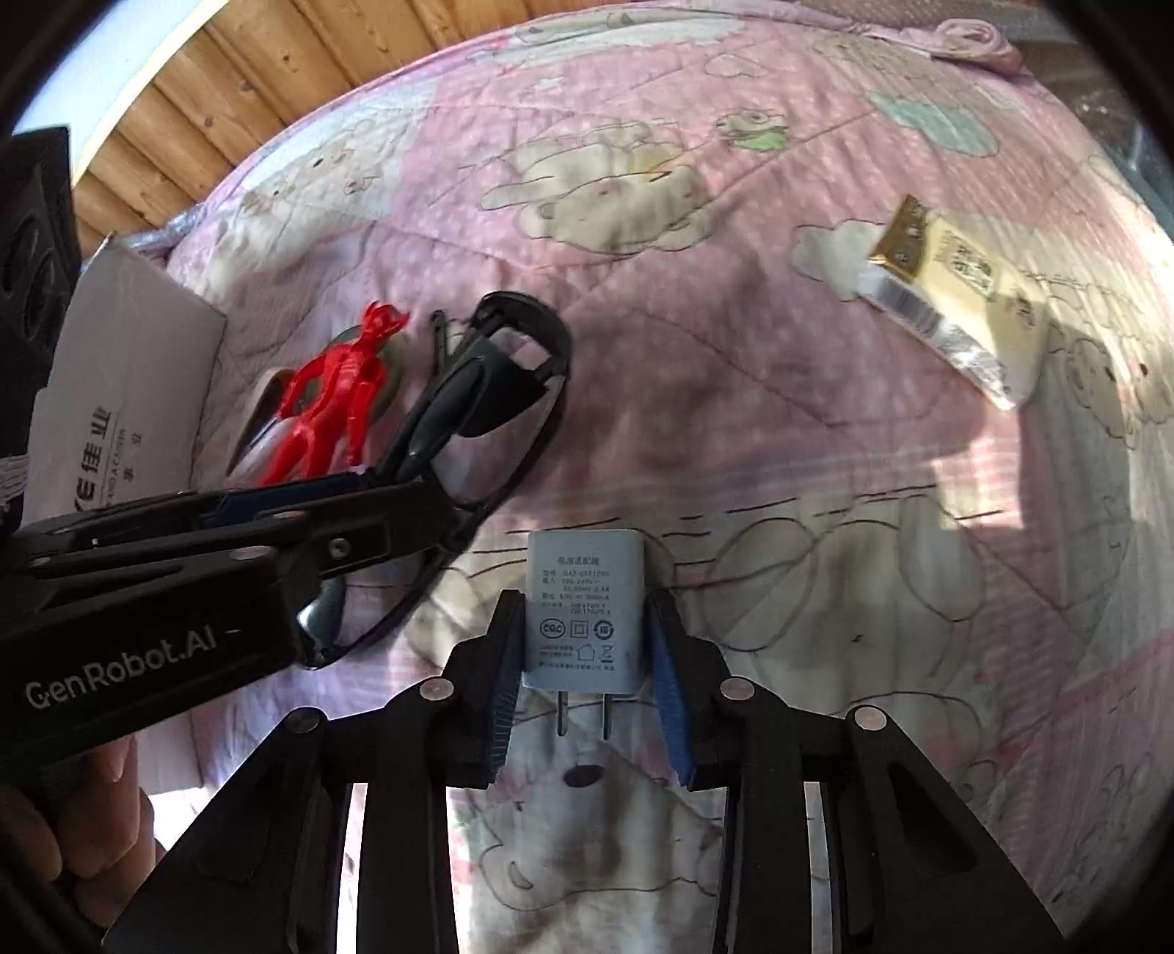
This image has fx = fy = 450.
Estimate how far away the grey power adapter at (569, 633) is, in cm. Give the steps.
Real size ≈ 2.8 cm
Edges: (526, 633), (641, 634)
Size in the image = √((641 − 526)² + (634 − 633)²) = 115 px
Depth = focal length × real size ÷ size in the image = 450 × 2.8 ÷ 115 = 11.0 cm
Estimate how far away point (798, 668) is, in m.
0.110
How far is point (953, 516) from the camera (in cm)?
10.8
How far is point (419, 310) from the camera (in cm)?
17.5
